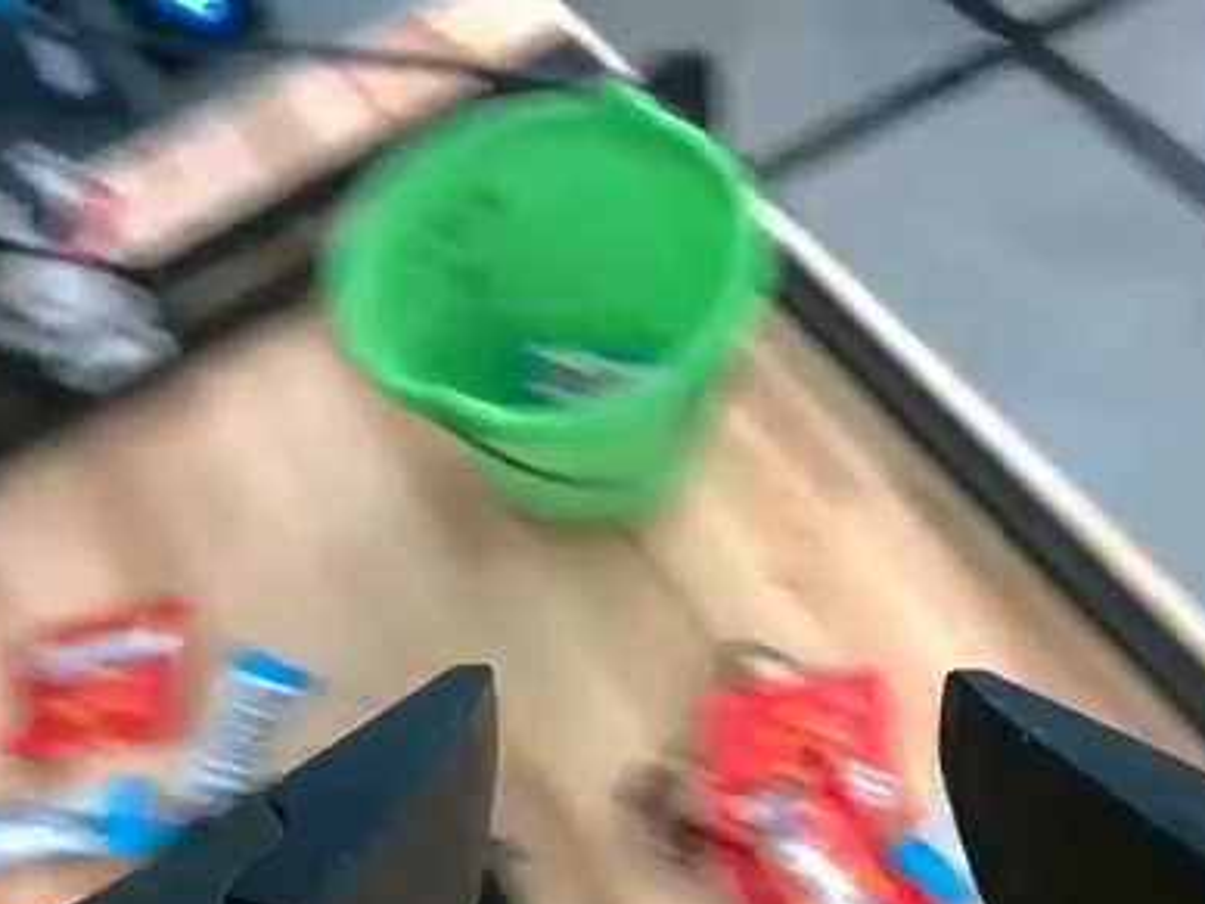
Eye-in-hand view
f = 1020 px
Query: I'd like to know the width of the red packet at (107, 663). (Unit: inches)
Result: 2.9 inches
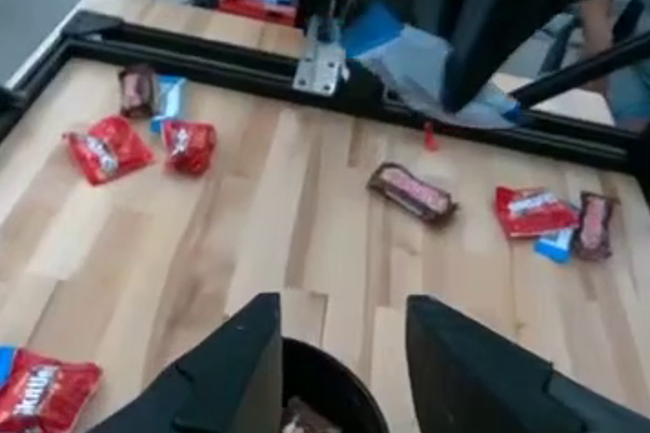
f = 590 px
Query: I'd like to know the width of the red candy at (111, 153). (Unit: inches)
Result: 2.8 inches
